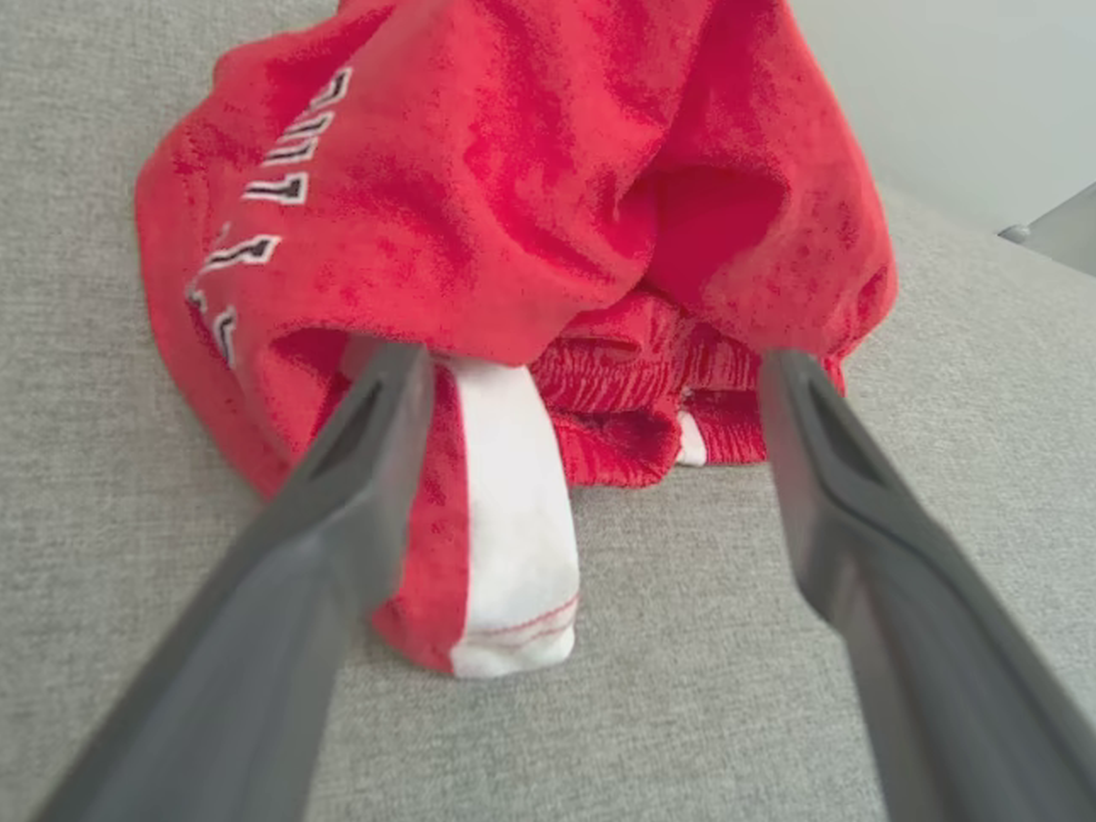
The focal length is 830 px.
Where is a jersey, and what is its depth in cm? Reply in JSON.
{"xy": [512, 168], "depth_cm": 13.2}
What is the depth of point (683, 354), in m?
0.19
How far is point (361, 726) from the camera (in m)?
0.14
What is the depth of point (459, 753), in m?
0.15
